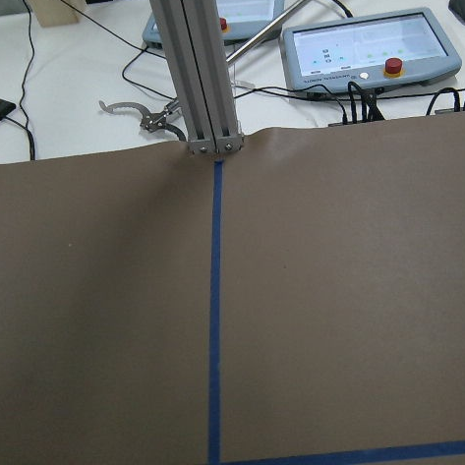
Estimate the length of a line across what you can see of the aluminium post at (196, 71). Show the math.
True span ≈ 6.5 cm
Endpoints: (171, 77), (228, 65)
Span in the image = sqrt((228 - 171)^2 + (77 - 65)^2) = 58 px
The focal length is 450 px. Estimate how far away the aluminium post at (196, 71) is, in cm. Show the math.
Distance from the camera = focal length * true span / span in the image = 450 * 6.5 / 58 = 50.4 cm
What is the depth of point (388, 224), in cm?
50.1
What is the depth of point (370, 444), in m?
0.369
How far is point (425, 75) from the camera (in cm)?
77.5
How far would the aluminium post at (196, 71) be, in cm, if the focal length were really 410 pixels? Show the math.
Distance from the camera = focal length * true span / span in the image = 410 * 6.5 / 58 = 45.9 cm
